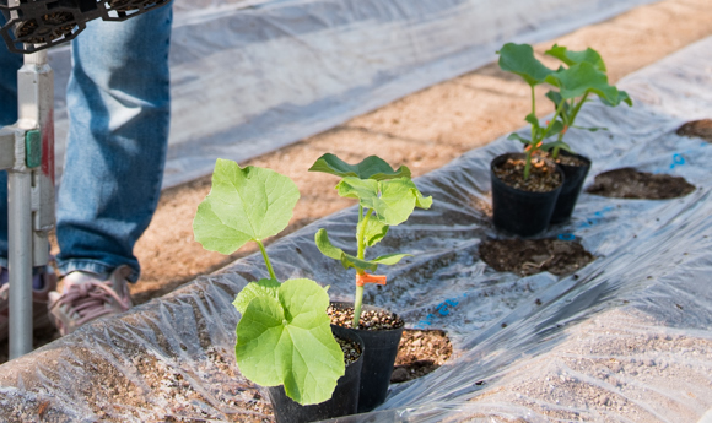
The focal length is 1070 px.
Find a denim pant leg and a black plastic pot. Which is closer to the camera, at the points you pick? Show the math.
Denim pant leg: at (113, 142), depth: about 145.5 cm
Black plastic pot: at (375, 361), depth: about 124.7 cm
Depths: 124.7 < 145.5
Answer: black plastic pot
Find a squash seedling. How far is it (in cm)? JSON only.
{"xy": [269, 302], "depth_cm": 109.1}
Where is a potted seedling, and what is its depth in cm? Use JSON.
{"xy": [371, 228], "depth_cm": 120.8}
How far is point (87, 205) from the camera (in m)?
1.48
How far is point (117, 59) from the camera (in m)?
1.41
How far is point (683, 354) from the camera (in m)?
1.26
